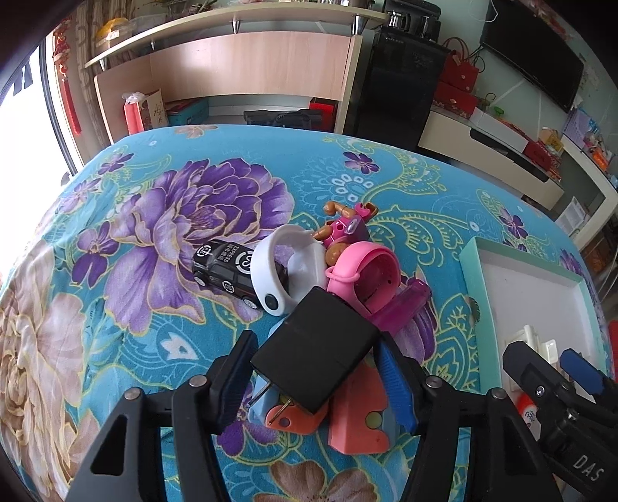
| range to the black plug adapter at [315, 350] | 100 mm. |
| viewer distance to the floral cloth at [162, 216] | 192 mm. |
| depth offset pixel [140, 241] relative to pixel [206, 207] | -31 mm. |
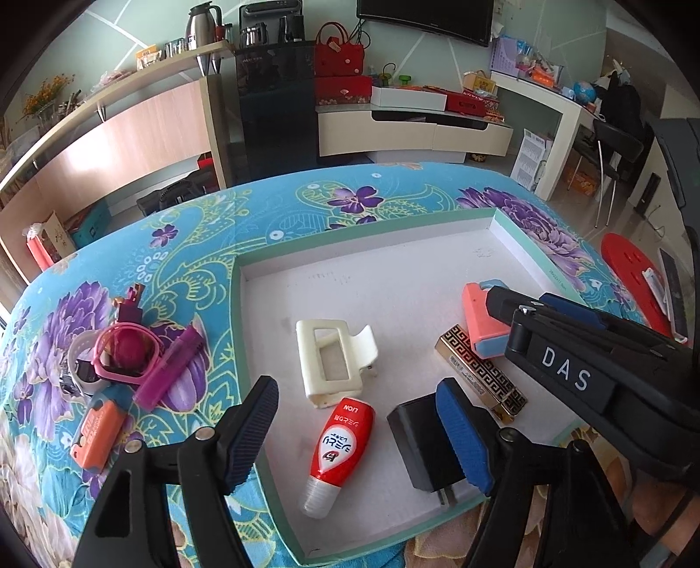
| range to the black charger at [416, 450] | 116 mm. |
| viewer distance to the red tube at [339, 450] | 133 mm. |
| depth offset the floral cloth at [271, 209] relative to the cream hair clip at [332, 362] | 134 mm. |
